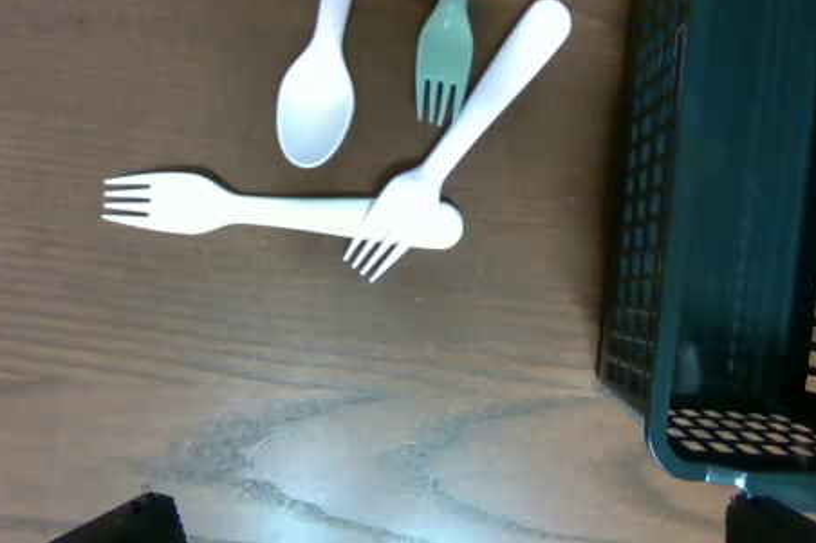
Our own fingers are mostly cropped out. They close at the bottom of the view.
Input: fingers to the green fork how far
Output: about 0.239 m
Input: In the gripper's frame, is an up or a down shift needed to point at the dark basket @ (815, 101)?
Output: up
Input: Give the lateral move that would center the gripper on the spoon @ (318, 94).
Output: 0.057 m to the left
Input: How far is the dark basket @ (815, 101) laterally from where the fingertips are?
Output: 0.188 m to the right
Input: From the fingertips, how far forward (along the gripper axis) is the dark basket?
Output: about 0.246 m
